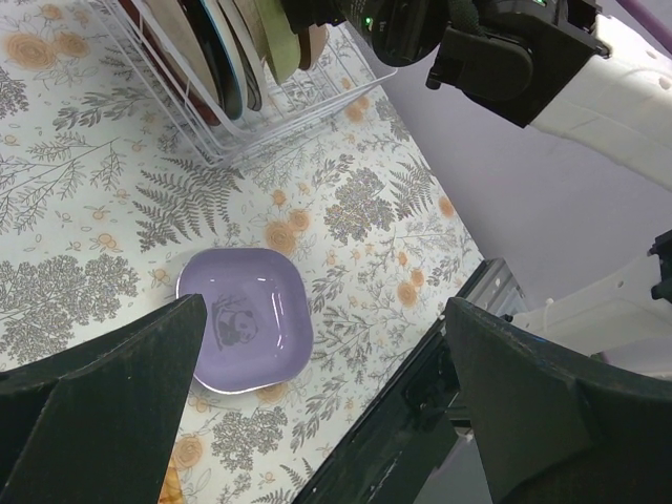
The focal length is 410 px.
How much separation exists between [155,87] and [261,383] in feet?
1.150

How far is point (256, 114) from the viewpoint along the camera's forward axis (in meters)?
0.545

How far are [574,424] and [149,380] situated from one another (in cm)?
9.5

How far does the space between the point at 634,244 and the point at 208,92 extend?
2.177 feet

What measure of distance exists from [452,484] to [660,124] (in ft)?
1.668

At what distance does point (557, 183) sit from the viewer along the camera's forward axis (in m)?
0.672

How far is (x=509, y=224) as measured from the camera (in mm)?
757

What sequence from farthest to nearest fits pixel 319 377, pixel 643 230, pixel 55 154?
pixel 643 230
pixel 319 377
pixel 55 154

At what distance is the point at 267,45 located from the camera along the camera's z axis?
404 mm

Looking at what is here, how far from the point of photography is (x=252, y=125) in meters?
0.536

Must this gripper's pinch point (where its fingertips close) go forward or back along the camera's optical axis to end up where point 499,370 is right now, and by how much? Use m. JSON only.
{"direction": "back", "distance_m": 0.045}

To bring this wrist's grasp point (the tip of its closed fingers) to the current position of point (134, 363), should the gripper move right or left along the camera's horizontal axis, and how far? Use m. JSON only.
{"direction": "left", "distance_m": 0.044}

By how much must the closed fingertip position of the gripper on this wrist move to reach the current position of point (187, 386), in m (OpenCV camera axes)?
(-0.044, 0.025, -0.016)

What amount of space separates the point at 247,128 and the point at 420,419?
0.450 m

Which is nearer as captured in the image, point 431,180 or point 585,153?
point 585,153

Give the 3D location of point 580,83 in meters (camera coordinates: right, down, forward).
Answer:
(0.143, -0.098, 0.231)

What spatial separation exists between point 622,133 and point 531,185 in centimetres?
48.2

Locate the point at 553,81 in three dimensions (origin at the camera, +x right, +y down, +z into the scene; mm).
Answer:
(131, -101, 235)

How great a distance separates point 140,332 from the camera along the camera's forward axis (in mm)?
104

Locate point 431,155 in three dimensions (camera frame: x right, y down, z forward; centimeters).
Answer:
(19.7, -19.0, 78.5)

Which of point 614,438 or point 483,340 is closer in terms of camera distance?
point 614,438

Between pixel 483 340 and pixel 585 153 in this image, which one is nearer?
pixel 483 340

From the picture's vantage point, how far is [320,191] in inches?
22.62

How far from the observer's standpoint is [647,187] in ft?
1.947

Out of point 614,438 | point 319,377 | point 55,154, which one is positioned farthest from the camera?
point 319,377

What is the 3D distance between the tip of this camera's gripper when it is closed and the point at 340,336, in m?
0.383

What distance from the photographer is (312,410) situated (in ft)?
1.534
